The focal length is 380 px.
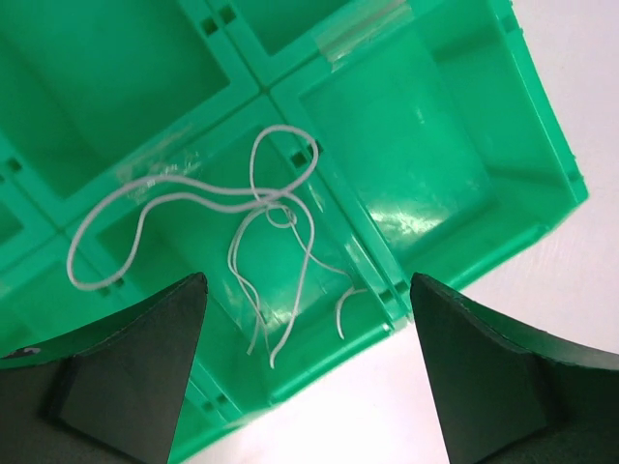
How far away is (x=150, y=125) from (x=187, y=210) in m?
0.060

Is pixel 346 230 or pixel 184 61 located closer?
pixel 346 230

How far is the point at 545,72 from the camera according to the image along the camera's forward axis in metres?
0.269

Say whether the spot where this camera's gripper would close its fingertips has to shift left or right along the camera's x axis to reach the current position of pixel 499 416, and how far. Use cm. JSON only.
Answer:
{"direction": "right", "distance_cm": 4.2}

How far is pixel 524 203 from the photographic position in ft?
0.838

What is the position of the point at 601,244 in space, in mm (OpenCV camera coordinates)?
(238, 5, 309)

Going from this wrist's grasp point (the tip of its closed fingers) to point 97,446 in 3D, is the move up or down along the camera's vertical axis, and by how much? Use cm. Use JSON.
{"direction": "down", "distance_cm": 2.4}

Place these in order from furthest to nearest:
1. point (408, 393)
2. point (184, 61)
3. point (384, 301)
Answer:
1. point (408, 393)
2. point (184, 61)
3. point (384, 301)

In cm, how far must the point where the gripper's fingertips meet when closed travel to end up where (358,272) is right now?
6.4

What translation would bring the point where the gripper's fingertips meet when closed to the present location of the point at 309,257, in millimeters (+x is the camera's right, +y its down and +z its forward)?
(0, -3, 126)

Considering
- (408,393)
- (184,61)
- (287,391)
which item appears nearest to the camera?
(184,61)

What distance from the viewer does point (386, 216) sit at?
28.0 cm

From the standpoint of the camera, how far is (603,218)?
0.994 feet

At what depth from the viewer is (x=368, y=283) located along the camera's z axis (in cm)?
20.9

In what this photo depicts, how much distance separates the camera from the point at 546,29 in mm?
261

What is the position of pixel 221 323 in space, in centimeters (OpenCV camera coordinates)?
(-6.5, 6.1, 27.1)

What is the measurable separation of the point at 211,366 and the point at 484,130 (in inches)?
8.89

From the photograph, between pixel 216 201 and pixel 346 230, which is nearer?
pixel 346 230

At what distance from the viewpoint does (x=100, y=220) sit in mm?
183

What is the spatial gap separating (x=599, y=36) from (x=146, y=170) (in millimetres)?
315

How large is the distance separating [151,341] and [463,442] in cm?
8.6

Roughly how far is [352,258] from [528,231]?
0.132 metres

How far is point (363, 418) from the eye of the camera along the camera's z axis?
326 mm

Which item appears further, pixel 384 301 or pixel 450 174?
pixel 450 174

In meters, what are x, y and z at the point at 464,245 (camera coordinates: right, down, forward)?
(0.109, 0.005, 0.271)

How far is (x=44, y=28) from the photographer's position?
22.5 cm

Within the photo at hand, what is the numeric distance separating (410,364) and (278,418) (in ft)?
0.393
